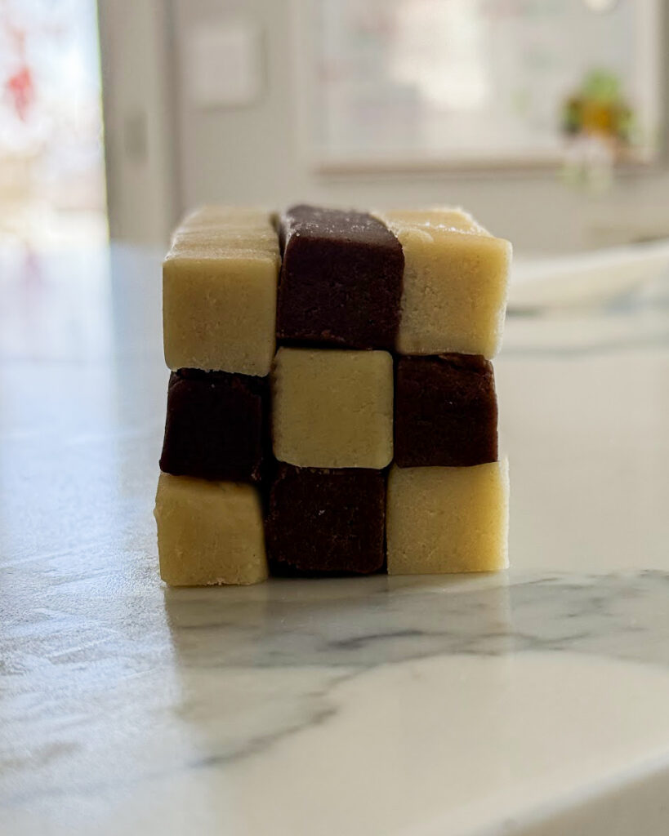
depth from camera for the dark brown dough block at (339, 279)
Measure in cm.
20.9 cm.
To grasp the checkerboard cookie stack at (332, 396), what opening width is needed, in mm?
Probably around 39 mm.
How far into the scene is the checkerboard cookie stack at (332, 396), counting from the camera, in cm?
The checkerboard cookie stack at (332, 396) sits about 21.3 cm away.
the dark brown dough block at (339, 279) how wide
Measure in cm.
My estimate is 1.5 cm.
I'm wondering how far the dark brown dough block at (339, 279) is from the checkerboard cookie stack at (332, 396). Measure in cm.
~1.4 cm
